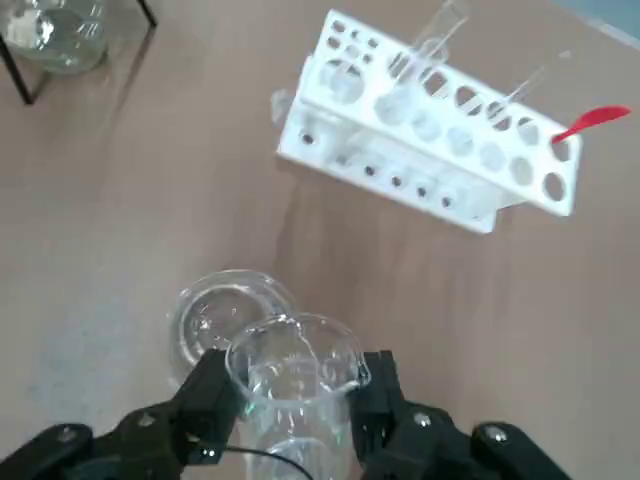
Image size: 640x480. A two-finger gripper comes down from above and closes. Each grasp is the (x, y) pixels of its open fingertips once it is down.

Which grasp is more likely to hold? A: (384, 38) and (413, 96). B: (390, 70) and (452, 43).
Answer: B

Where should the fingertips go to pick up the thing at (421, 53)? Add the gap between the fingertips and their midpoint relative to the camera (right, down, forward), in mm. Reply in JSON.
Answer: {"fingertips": [[415, 33], [432, 83]], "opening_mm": 37, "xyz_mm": [69, -127, 264]}

